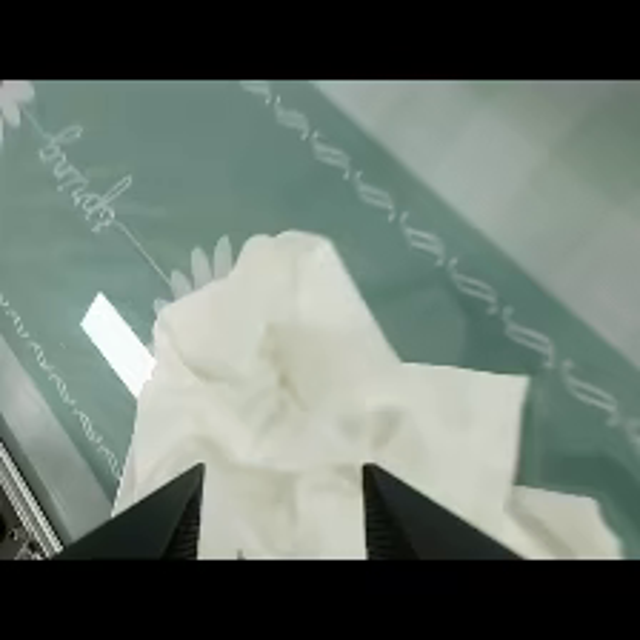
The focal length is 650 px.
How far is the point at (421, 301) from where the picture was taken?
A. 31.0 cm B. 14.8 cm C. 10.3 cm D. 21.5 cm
A
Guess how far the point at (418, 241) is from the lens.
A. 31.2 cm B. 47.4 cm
A
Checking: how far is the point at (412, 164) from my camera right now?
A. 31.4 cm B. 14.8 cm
A
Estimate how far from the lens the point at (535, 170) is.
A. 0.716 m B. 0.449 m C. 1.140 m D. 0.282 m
D
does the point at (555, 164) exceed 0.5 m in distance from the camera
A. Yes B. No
B
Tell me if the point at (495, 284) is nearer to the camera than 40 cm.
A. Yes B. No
A
